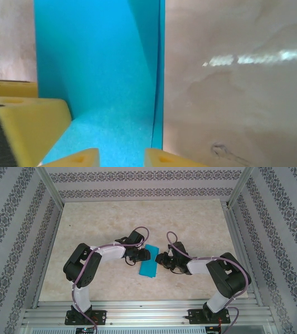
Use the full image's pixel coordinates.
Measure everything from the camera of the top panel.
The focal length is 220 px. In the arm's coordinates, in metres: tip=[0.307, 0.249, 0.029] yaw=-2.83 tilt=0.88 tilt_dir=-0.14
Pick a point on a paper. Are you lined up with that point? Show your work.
Paper: pixel (92, 51)
Going straight down, the gripper lands at: (154, 144)
Gap right in the image ~ -0.039 m
Gap up in the image ~ 0.045 m
Image right, in the arm's axes = (cos(yaw), sin(yaw)) = (cos(-2.83), sin(-2.83)) = (-0.952, -0.307)
Image up, in the arm's axes = (-sin(yaw), cos(yaw)) = (0.307, -0.952)
Move = gap right * image right + gap up * image up = -0.039 * (-0.952, -0.307) + 0.045 * (0.307, -0.952) = (0.051, -0.031) m
New position = tip + move = (0.307, 0.249) + (0.051, -0.031) = (0.358, 0.218) m
Distance to move = sqrt(0.051**2 + (-0.031)**2) = 0.060 m
Lined up (within 0.02 m)? 0.060 >= 0.02, so no
